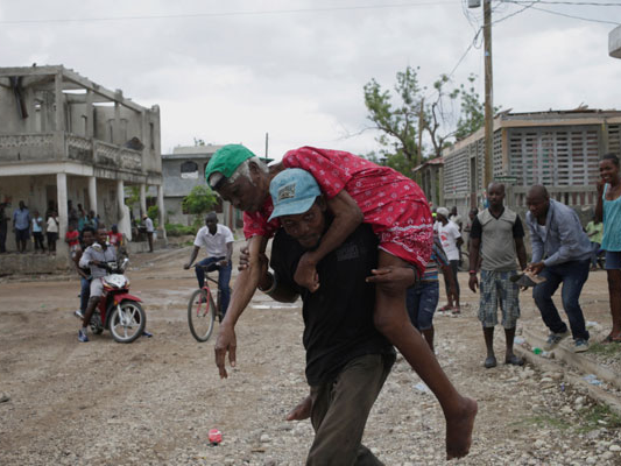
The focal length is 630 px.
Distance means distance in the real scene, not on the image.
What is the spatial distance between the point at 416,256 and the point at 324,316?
1.60 ft

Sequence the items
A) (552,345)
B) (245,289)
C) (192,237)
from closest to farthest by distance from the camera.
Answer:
(245,289) → (552,345) → (192,237)

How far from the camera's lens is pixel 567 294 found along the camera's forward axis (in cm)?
638

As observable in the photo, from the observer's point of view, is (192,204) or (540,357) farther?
(192,204)

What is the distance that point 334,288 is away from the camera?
2796mm

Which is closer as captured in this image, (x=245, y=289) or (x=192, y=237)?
(x=245, y=289)

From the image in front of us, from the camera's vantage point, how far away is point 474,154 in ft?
70.4

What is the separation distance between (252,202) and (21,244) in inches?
876

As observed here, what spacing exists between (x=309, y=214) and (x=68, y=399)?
4477 millimetres

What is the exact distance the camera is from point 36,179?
2394 centimetres

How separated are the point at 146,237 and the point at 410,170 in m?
17.0

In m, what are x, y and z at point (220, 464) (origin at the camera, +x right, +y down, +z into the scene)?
(-0.62, 1.60, 4.37)

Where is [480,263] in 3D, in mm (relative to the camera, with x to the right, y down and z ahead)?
(1987, 361, 7396)

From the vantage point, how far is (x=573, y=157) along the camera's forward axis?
17.1 m

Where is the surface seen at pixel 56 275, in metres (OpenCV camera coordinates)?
(-8.11, 1.36, 20.07)

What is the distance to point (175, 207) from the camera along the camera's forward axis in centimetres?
4784

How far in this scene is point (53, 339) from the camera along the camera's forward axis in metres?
9.34

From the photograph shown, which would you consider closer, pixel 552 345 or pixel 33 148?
pixel 552 345

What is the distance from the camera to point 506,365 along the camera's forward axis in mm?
6842

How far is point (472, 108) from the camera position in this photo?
40.1 m

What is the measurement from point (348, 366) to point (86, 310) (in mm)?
7210

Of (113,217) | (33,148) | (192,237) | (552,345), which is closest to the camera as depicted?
(552,345)

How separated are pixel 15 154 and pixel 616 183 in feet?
65.9
